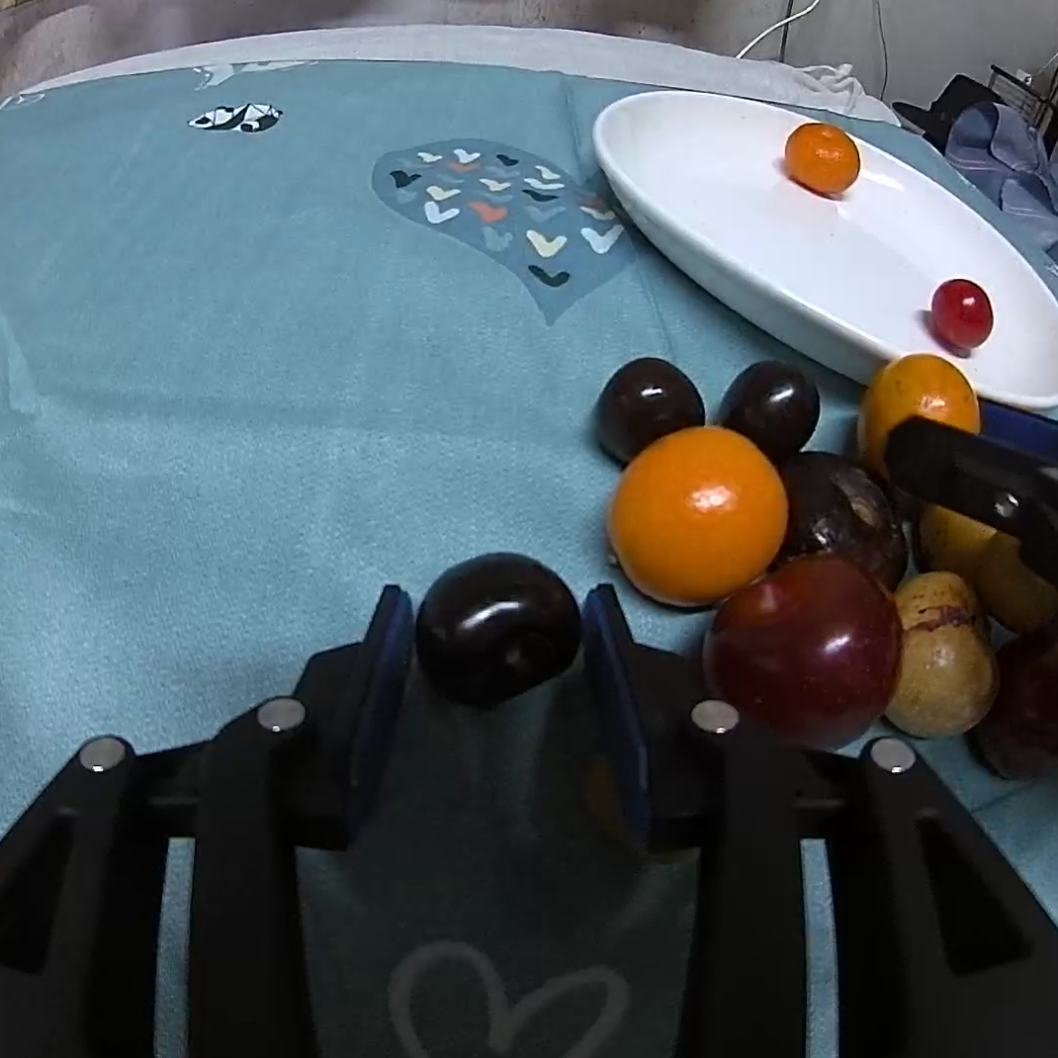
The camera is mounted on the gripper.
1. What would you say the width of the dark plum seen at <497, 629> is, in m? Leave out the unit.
0.031
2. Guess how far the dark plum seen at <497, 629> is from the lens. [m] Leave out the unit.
0.103
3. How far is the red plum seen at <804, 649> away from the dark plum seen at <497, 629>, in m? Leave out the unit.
0.054
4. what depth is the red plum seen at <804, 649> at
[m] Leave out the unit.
0.091
